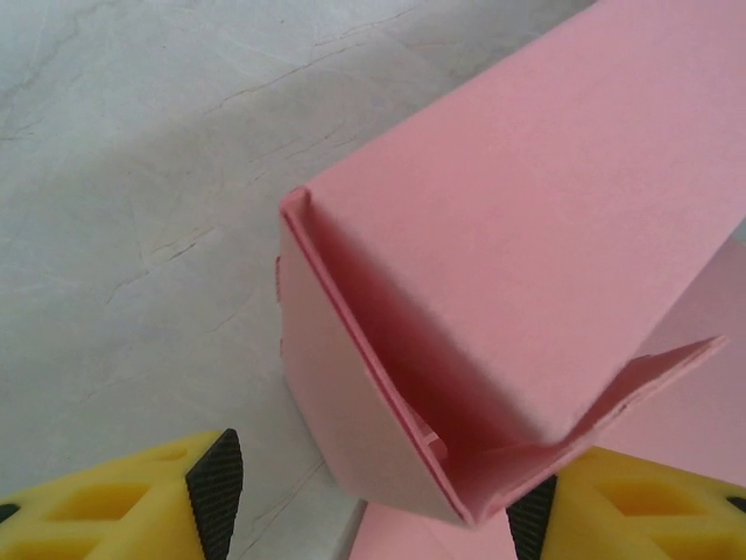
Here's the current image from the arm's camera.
Break down the path from the hand to the box at column 525, row 233 into its three gripper-frame parts. No need to be exact.
Move the gripper 20 millimetres to the right, 51 millimetres up and 10 millimetres back.

